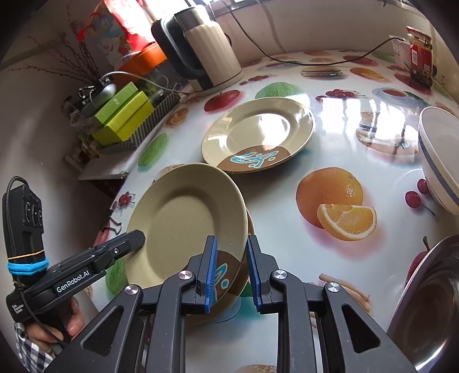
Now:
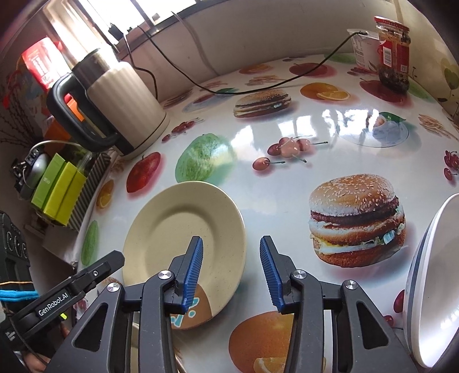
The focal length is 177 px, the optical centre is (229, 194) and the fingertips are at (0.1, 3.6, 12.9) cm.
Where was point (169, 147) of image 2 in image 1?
[247, 88]
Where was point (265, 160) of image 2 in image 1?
[324, 97]
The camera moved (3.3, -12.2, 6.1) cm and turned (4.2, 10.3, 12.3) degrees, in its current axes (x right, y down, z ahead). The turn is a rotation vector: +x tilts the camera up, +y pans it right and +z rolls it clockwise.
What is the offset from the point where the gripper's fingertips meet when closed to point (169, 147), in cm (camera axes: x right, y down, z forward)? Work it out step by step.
Match in image 1: (247, 88)
Lens distortion: too large to triangulate
Depth by eye ≈ 27.8 cm
Right of the camera ≈ -10.0 cm
Down from the camera ≈ -7.9 cm
From the fingertips = (right, down, depth) - fingertips = (-10.0, -7.9, 27.8) - (0.1, 3.6, 12.9) = (-10.1, -11.5, 14.9) cm
Would the fingertips close on that exact spot? no
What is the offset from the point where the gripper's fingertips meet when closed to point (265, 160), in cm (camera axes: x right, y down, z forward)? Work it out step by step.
Match in image 1: (324, 97)
Lens distortion: too large to triangulate
Depth by eye ≈ 18.6 cm
Right of the camera ≈ 4.0 cm
Down from the camera ≈ -3.7 cm
From the fingertips = (right, down, depth) - fingertips = (4.0, -3.7, 18.6) - (0.1, 3.6, 12.9) = (3.9, -7.3, 5.7) cm
Would the fingertips close on that exact spot? no
